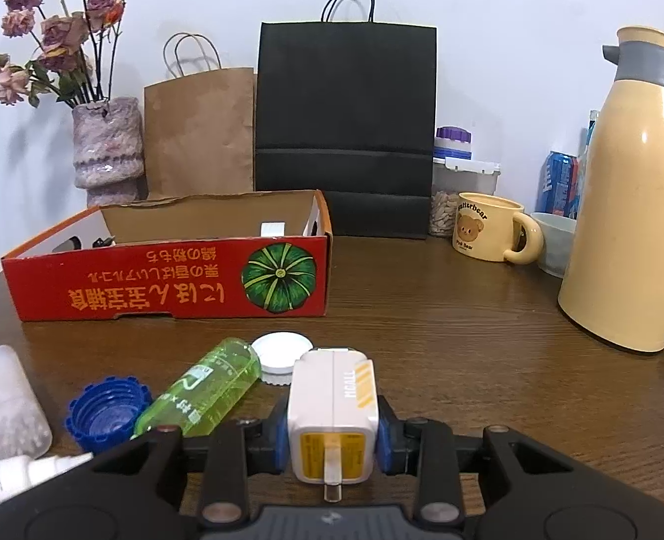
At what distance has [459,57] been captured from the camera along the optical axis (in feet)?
1.808

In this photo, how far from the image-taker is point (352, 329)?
29.5 centimetres

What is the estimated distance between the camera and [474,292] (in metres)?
0.370

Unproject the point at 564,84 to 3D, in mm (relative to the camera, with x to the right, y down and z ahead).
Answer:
(442, -376, 546)

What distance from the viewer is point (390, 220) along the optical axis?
0.540 m

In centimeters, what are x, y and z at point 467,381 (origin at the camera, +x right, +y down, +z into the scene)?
(9.3, 7.5, 23.3)

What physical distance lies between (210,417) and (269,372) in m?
0.060

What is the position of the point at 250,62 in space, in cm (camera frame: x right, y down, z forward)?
(-14.1, -36.8, 56.6)

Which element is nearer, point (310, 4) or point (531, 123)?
point (310, 4)

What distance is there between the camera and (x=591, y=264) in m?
0.288

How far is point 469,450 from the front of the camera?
8.3cm

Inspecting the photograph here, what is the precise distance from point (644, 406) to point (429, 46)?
1.656ft

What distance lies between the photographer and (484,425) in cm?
19.2

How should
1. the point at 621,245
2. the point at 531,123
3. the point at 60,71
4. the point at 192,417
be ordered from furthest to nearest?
1. the point at 531,123
2. the point at 60,71
3. the point at 621,245
4. the point at 192,417

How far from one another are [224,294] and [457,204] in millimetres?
356

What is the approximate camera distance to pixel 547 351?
266mm

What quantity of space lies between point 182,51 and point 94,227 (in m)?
0.362

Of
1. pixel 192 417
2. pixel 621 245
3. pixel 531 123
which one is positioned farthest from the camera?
pixel 531 123

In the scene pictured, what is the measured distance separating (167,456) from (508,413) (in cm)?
20.4

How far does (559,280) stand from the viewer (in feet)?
1.374

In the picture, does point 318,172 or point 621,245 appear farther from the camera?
point 318,172

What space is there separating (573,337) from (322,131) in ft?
1.350
